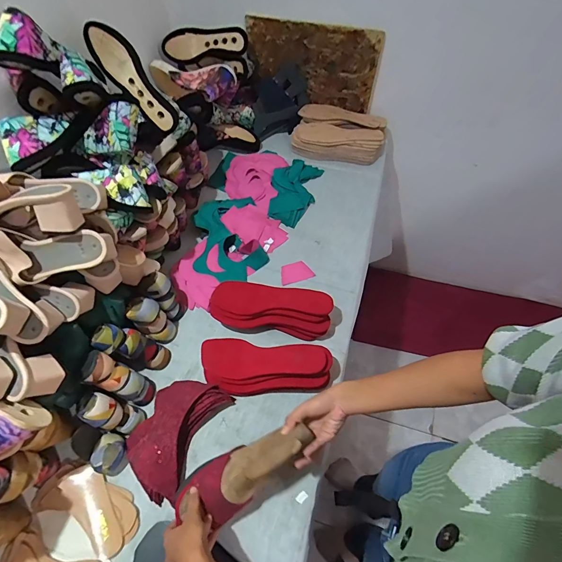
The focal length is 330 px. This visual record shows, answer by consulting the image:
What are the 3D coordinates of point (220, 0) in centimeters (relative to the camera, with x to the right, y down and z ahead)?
(-15.6, -72.7, 89.6)

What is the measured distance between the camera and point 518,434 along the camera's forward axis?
0.802 ft

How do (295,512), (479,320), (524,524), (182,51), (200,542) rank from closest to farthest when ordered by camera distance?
1. (524,524)
2. (200,542)
3. (295,512)
4. (182,51)
5. (479,320)

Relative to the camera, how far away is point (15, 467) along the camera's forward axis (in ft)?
1.660

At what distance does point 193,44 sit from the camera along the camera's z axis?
93.1 cm

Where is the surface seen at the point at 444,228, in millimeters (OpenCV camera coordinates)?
(576, -182, 1186)

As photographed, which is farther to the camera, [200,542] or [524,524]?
[200,542]

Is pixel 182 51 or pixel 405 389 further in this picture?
pixel 182 51

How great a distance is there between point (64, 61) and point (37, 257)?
0.321 m

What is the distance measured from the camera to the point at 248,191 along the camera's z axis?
929 millimetres

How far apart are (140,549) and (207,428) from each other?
202mm

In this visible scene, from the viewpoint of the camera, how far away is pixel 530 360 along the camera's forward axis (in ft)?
1.059

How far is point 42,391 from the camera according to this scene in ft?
1.590

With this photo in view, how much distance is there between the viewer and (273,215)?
0.885m

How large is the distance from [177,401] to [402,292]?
1326mm

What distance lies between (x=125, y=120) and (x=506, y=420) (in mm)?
701

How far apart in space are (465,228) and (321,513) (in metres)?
1.112

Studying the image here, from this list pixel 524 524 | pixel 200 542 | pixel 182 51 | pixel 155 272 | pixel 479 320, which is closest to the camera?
pixel 524 524

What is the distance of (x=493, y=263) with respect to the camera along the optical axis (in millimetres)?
1254

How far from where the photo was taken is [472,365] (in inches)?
16.79

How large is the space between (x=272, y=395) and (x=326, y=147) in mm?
688

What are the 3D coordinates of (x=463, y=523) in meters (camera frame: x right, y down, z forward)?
(0.142, 0.189, 0.253)
